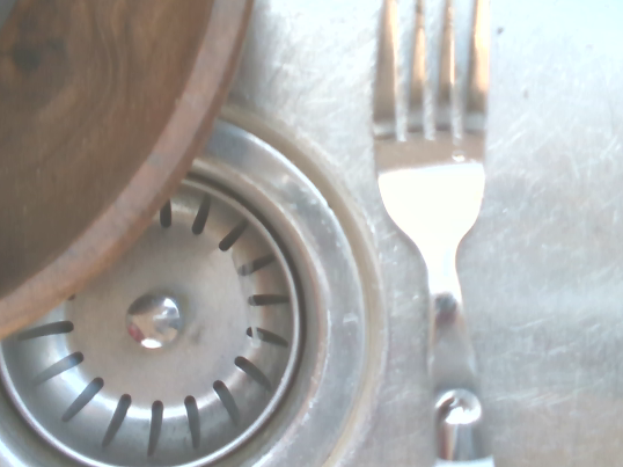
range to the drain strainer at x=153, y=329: 17.7 centimetres
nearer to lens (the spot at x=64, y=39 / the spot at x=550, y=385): the spot at x=64, y=39
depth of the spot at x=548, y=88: 16.6 centimetres
